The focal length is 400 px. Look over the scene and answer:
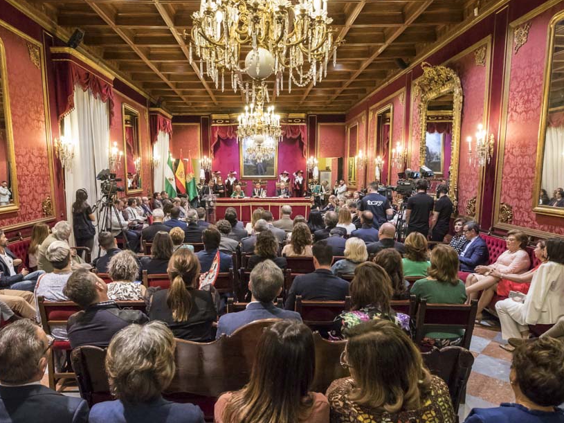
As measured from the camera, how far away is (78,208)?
255 inches

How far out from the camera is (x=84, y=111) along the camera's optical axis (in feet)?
24.1

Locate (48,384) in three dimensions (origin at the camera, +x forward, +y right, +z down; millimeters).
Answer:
(3043, -1867, 1383)

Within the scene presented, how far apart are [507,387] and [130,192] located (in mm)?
8957

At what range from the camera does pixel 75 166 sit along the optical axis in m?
6.93

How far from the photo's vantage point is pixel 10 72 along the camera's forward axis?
204 inches

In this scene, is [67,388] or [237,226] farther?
[237,226]

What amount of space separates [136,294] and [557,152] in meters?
4.58

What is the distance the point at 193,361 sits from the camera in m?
2.04

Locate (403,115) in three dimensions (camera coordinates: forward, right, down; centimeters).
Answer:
(944, 269, -214)

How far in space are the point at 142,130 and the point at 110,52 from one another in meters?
3.27

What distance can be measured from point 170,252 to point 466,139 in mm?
5295

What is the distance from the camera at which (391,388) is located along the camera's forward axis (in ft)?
4.27

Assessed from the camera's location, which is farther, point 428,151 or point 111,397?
point 428,151

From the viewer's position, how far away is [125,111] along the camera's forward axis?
33.2ft

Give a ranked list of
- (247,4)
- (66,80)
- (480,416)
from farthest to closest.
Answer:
1. (66,80)
2. (247,4)
3. (480,416)

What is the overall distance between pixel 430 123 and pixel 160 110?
8341 millimetres

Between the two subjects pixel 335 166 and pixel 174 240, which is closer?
pixel 174 240

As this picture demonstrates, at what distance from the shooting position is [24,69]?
553 cm

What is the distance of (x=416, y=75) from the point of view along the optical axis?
879cm

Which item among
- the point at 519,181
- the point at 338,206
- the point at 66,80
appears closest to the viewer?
the point at 519,181

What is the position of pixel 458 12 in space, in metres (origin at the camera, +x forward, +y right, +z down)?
(6.71, 2.73, -3.08)

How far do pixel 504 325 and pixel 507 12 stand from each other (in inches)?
162
